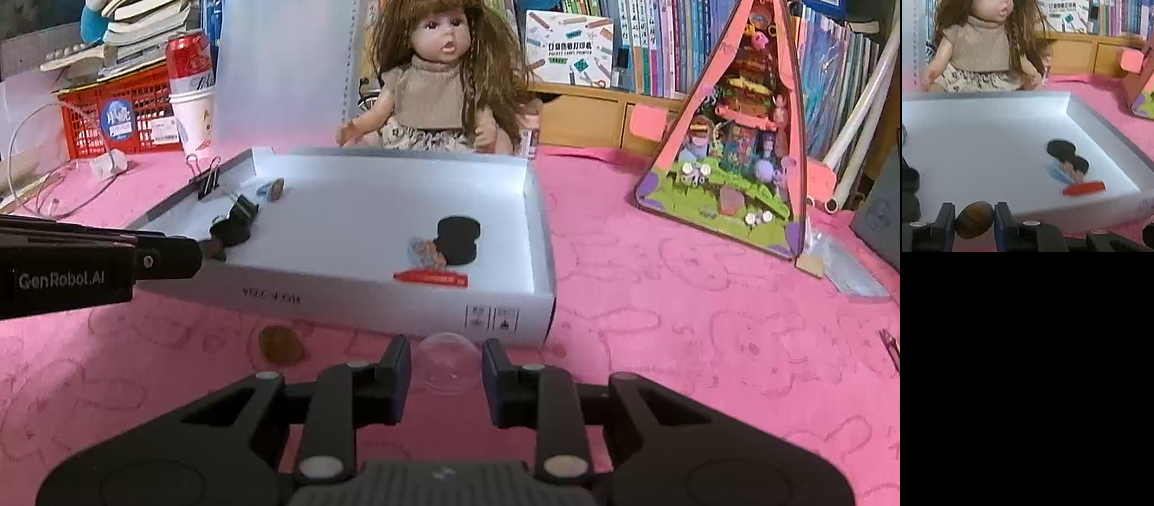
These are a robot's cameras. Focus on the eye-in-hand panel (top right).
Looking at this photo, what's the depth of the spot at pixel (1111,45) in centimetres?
61.9 centimeters

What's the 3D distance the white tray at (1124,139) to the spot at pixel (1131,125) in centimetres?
13.3 centimeters

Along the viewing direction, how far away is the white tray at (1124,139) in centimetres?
33.6 centimeters

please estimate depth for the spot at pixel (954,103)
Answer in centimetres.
38.9 centimeters

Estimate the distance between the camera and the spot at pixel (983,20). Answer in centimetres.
44.2 centimeters

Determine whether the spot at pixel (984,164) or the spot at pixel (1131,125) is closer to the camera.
the spot at pixel (984,164)

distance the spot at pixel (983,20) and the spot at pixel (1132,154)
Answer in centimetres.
28.3 centimeters

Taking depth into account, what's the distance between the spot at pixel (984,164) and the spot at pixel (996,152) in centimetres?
2.8 centimeters

